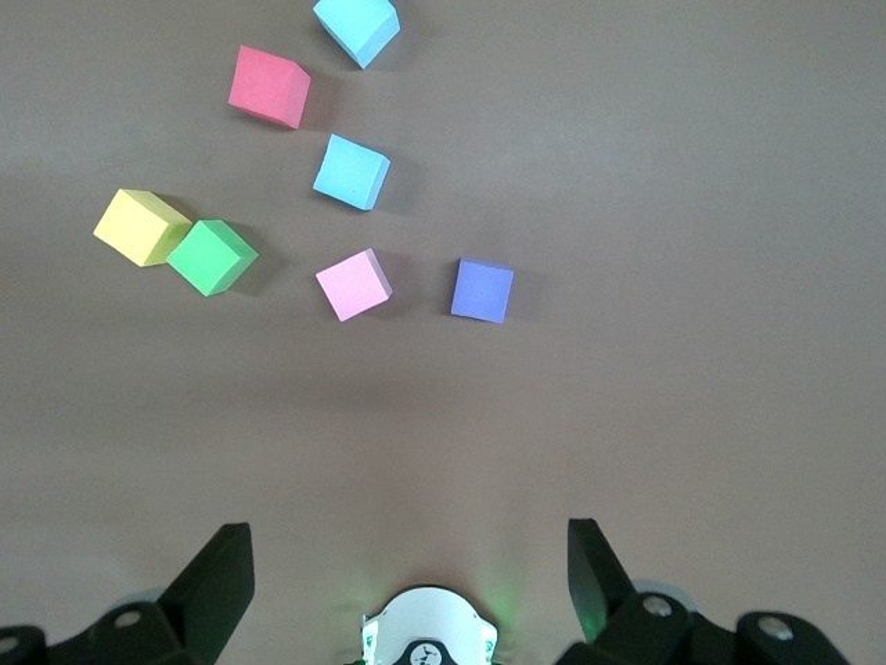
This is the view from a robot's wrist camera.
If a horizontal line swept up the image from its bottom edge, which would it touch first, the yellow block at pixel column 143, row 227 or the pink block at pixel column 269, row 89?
the yellow block

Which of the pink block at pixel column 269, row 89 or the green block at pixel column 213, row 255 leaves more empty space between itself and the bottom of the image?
the pink block

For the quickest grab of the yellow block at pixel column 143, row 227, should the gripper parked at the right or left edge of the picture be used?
left

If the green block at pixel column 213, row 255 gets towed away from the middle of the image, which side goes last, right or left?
right

